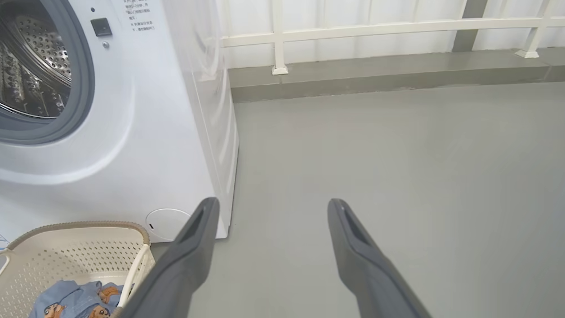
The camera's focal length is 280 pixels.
- depth offset point column 253, row 16 relative to point column 371, row 152 (inches): 11.6
- sensor-to-clothes at column 75, row 307 distance (inches): 15.2
- estimated depth of point column 93, row 183 (inches): 18.2
